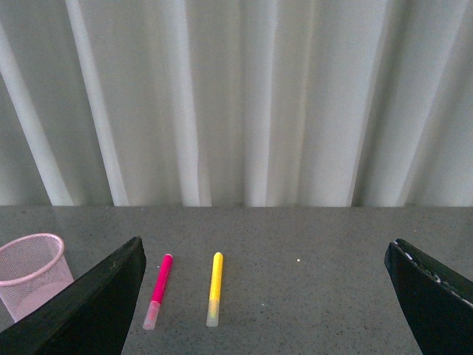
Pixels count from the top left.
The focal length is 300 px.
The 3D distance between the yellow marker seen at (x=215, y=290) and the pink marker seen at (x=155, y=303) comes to 9 cm.
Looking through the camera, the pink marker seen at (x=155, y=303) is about 42 cm away.
